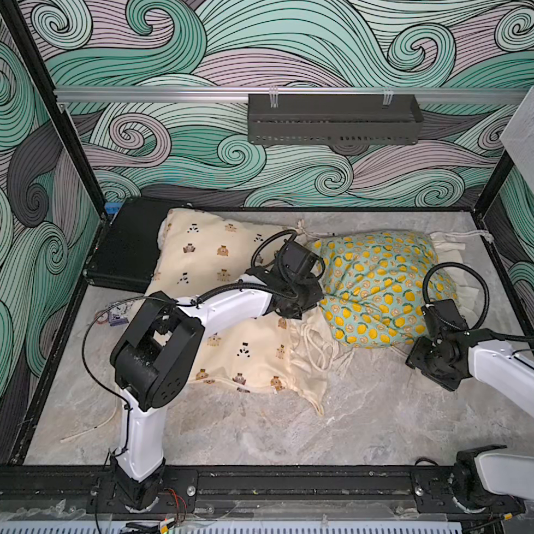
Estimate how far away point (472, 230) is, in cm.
118.3
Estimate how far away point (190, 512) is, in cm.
72.1
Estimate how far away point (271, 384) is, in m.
0.858
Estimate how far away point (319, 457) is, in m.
0.792
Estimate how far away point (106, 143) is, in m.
1.107
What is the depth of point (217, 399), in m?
0.864
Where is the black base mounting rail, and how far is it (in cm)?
(225, 490), 76.2 cm
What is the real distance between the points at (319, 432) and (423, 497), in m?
0.219
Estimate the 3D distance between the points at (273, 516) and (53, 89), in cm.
104.7
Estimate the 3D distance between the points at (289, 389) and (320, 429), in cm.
10.2
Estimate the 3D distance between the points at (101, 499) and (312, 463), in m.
0.400
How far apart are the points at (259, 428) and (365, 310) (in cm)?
33.8
